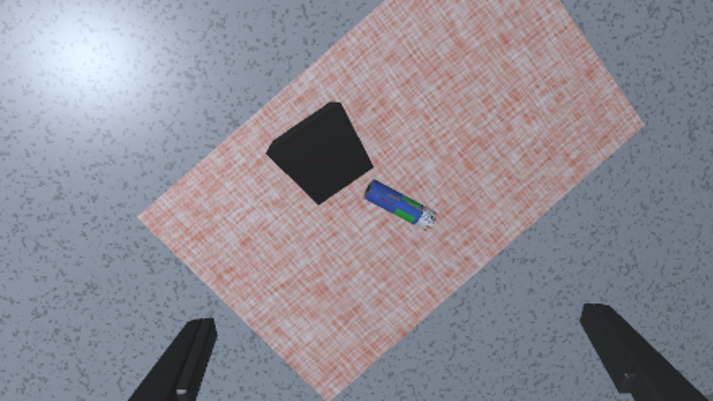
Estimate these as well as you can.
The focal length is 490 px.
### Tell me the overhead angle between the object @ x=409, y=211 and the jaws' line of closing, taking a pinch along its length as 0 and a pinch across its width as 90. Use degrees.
31

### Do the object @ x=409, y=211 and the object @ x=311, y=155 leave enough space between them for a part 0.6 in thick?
nope

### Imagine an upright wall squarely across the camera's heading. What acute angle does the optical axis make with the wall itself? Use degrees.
14

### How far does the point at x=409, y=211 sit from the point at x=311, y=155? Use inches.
4.8

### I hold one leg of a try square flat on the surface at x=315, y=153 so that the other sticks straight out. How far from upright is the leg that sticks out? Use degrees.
55

